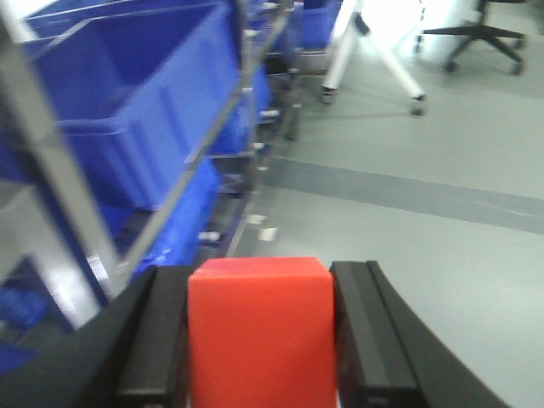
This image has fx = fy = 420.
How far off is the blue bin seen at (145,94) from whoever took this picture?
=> 0.64 m
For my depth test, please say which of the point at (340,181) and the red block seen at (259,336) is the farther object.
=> the point at (340,181)
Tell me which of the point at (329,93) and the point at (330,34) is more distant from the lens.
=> the point at (329,93)
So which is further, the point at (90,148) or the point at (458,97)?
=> the point at (458,97)
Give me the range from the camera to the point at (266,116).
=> 1.63 m
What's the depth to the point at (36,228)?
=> 0.46 m
